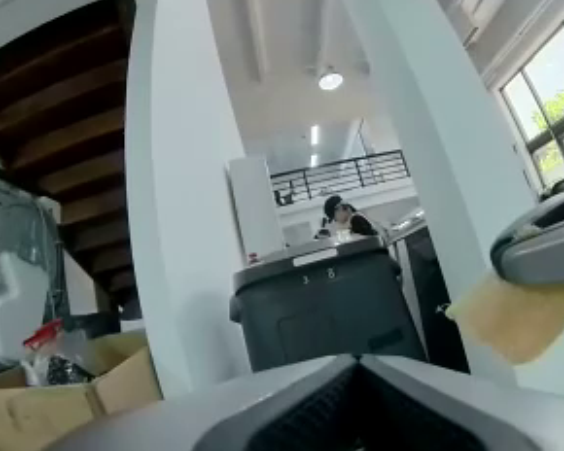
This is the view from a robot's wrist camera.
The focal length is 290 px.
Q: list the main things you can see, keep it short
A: dark bin, cardboard box, white columns, person, railing, stairs, window, ceiling light
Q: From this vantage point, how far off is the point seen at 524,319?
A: about 13.3 cm
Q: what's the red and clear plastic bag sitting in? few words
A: an open cardboard box
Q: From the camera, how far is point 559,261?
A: about 11.1 cm
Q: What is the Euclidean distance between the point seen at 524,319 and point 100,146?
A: about 232.8 cm
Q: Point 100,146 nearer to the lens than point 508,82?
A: yep
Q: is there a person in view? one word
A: Yes
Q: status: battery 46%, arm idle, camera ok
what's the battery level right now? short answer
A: 46%
